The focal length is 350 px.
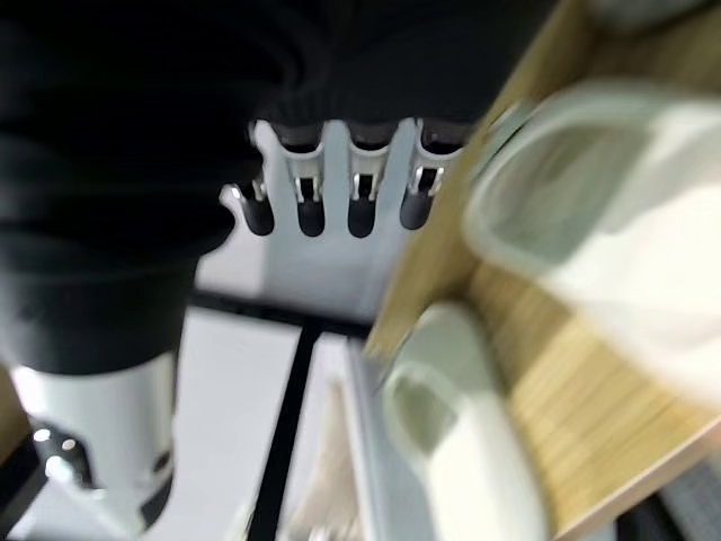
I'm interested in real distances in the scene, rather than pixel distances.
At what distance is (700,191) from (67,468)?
8.18 inches

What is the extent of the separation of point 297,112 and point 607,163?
0.510ft

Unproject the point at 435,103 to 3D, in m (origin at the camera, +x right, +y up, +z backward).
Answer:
(0.018, 0.037, -0.071)

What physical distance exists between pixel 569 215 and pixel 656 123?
0.156 feet

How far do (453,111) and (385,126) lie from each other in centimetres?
3.3

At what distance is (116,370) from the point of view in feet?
0.201

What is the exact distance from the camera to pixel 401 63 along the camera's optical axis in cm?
6.1

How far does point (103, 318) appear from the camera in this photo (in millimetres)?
56

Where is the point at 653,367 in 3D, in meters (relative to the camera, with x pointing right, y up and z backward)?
(0.130, -0.034, -0.149)

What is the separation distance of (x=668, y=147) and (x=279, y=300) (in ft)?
2.004

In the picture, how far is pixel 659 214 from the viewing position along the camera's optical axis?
14.1 centimetres

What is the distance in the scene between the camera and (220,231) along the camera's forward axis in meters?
0.060

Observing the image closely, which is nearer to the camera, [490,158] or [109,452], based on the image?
[109,452]

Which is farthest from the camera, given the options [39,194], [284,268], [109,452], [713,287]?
[284,268]

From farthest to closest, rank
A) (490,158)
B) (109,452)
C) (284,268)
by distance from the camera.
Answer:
(284,268) → (490,158) → (109,452)

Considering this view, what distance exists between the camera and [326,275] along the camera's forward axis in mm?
656

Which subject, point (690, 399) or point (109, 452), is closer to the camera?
point (109, 452)

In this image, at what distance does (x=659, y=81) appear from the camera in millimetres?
172

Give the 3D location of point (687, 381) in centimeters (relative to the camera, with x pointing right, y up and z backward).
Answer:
(13.2, -3.6, -13.5)

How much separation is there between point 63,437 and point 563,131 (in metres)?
0.202

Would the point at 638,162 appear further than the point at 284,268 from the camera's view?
No

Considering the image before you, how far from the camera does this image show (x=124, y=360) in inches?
2.40

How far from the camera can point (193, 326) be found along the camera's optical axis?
676mm
